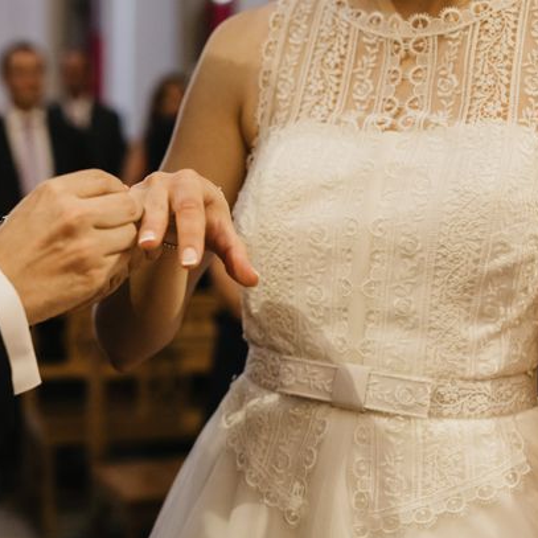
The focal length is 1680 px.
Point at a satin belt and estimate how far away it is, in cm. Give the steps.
Position in the image: (390, 387)
Opposite edges: (245, 374), (536, 403)
Apparent span = sqrt((536 - 245)^2 + (403 - 374)^2) = 292 px
True span ≈ 26.5 cm
Distance = focal length * true span / apparent span = 1680 * 26.5 / 292 = 152.5 cm
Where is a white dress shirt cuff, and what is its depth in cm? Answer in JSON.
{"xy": [4, 317], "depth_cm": 118.7}
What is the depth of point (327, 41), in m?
1.600
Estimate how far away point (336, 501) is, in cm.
151.4
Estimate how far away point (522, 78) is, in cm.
151.5
